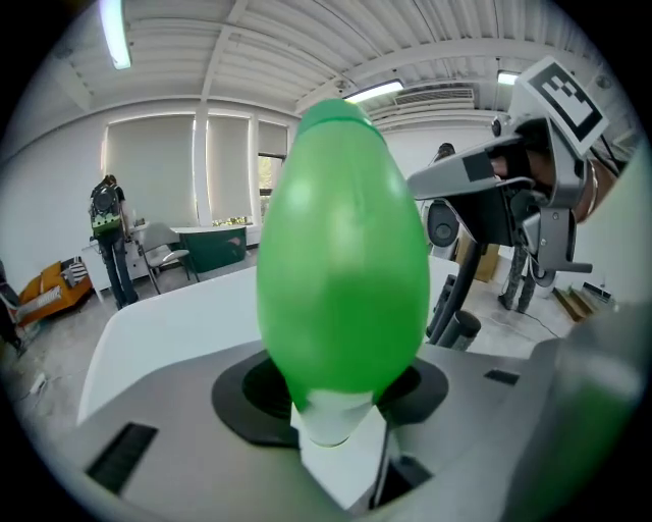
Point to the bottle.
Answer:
(341,255)

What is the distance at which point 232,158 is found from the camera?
220.0cm

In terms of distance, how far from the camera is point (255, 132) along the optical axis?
2218mm

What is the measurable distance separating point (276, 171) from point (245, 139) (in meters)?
0.93

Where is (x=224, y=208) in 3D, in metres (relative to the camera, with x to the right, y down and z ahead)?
(-1.864, -0.914, 2.384)

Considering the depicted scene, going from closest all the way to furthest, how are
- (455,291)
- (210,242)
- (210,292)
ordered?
(455,291) → (210,292) → (210,242)

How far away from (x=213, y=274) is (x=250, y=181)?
6.109 feet

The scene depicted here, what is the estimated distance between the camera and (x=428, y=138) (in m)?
2.17

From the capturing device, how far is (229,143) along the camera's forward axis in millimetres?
2060

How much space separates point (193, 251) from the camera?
5.115 feet

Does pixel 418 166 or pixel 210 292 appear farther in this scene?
pixel 418 166

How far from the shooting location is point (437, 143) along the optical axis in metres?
2.09

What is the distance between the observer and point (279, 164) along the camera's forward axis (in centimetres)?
294.0

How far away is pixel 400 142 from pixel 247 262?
12.058ft

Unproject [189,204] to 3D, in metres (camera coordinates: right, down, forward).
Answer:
(-2.254, -0.896, 1.926)

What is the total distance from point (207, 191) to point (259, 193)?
3.082ft

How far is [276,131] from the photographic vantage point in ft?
8.34

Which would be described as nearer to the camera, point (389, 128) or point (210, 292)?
point (210, 292)
